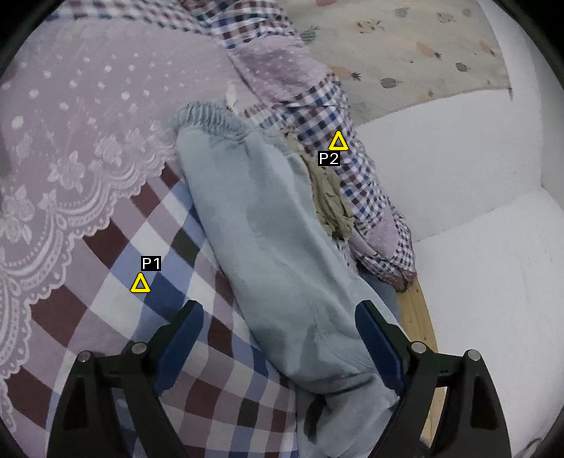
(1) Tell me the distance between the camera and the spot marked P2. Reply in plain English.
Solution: The image puts the spot marked P2 at a depth of 25.0 inches.
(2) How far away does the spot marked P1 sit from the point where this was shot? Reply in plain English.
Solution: Relative to the camera, the spot marked P1 sits at a depth of 5.2 inches.
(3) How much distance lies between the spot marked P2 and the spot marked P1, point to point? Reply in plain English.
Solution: The estimated distance from the spot marked P1 to the spot marked P2 is 27.1 inches.
